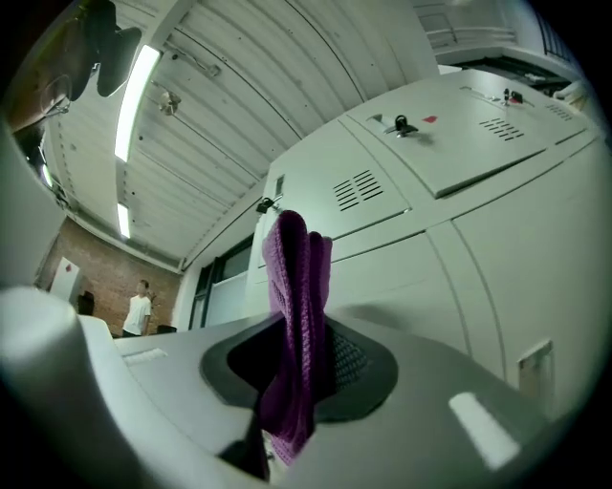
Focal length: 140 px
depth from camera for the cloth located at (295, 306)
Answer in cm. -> That's 8.1 cm.
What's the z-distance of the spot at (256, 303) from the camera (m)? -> That's 0.226 m.
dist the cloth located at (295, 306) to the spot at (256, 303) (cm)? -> It comes to 17.5 cm.
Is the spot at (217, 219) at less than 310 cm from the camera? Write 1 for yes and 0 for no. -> 1
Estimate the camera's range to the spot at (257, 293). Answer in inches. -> The camera is 9.3 in from the spot at (257, 293).
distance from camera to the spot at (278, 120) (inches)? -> Around 45.4 in.
